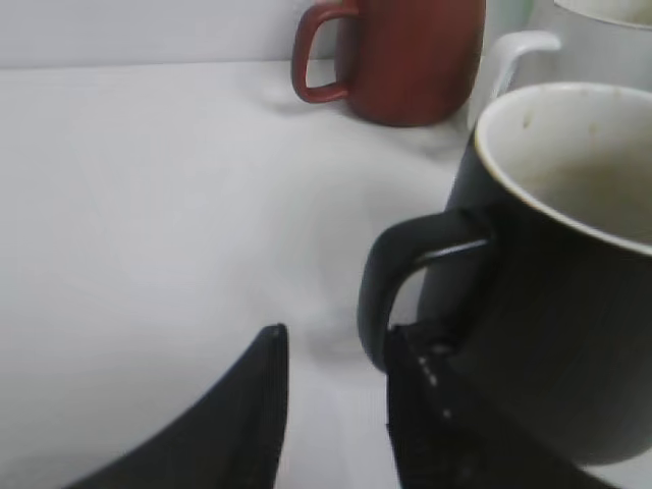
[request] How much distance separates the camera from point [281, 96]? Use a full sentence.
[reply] Relative to the camera, point [281, 96] sits at a depth of 33.4 cm.
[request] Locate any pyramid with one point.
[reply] I'd need a view that shows the pyramid, and this one doesn't.
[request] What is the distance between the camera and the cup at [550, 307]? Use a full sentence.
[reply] The camera's distance to the cup at [550, 307] comes out to 12.5 cm.
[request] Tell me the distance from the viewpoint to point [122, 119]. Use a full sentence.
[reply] The depth of point [122, 119] is 30.7 cm.
